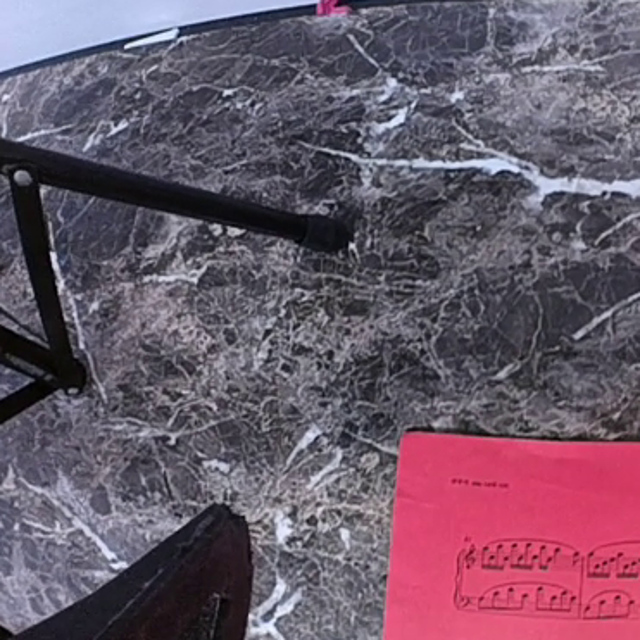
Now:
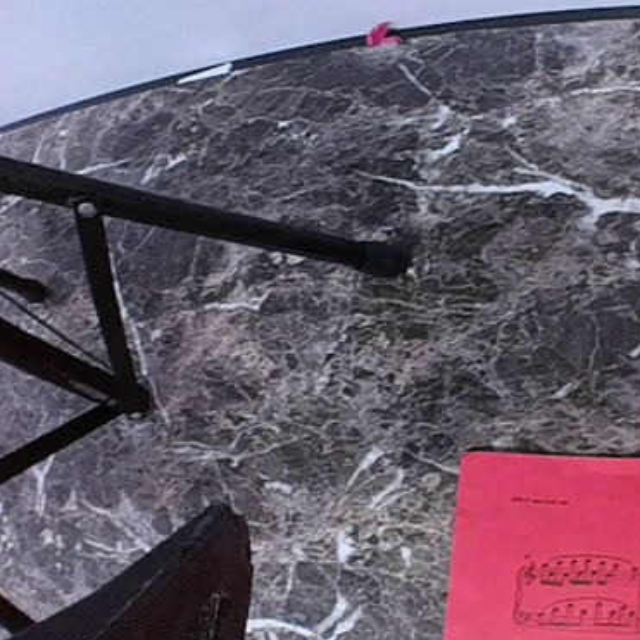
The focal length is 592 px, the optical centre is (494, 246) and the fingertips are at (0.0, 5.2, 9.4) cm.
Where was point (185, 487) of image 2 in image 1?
[122, 465]
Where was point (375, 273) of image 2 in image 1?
[315, 247]
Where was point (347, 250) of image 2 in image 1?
[288, 224]
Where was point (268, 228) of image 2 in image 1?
[209, 199]
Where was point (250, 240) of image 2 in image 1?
[191, 211]
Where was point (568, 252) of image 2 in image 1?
[512, 231]
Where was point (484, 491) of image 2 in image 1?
[423, 472]
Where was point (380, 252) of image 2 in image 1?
[321, 226]
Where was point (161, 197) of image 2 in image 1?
[99, 167]
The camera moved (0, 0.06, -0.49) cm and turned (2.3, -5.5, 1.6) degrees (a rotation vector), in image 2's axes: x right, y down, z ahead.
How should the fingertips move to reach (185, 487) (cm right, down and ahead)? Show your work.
In image 1: (122, 465)
Lens distortion: too large to triangulate
Depth by eye ≈ 27.2 cm
Right of the camera ≈ -16.7 cm
Down from the camera ≈ 13.0 cm
Offset = (right, down, depth) - fingertips = (-16.7, 13.0, 27.2) - (0.0, 5.2, 9.4) = (-16.7, 7.8, 17.8) cm
Is that point where the fingertips would close? no
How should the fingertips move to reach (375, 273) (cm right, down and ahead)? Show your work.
In image 1: (315, 247)
Lens distortion: small
Without the rotation = (315, 247) rotated by (-2.3, 5.5, -1.6) degrees = (376, 275)
Disparity in y = 275 - 273 = 2 px, too small to triangulate
Depth by eye ≈ 29.4 cm
Right of the camera = (x - centre x) · depth / focal length = (375 - 494) · 29.4 / 592 = -5.9 cm
Down from the camera = (y - centre y) · depth / focal length = (273 - 246) · 29.4 / 592 = 1.3 cm
Offset = (right, down, depth) - fingertips = (-5.9, 1.3, 29.4) - (0.0, 5.2, 9.4) = (-5.9, -3.9, 20.0) cm
Is that point where the fingertips would close? no
